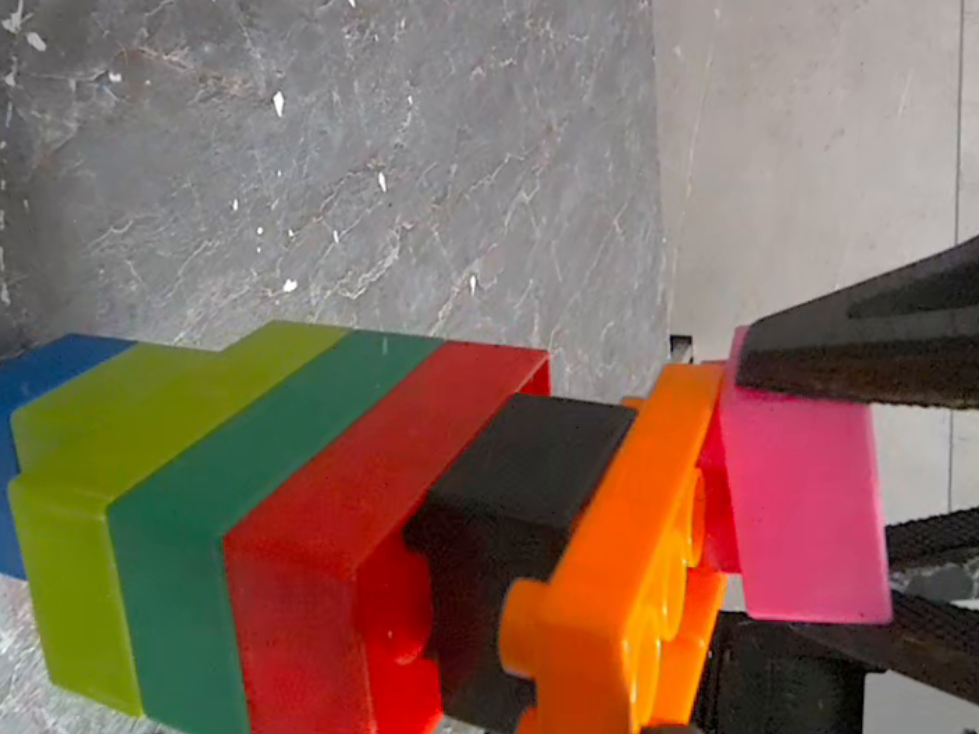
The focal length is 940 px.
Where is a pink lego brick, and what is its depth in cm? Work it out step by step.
Position in the image: (801, 463)
Edge pixels: (797, 396), (797, 620)
Apparent size = 620 - 396 = 224 px
Real size ≈ 3.0 cm
Distance from the camera = focal length · real size / apparent size = 940 · 3.0 / 224 = 12.6 cm
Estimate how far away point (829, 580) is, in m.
0.13
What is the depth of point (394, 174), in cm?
31.0
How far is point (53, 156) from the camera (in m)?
0.19
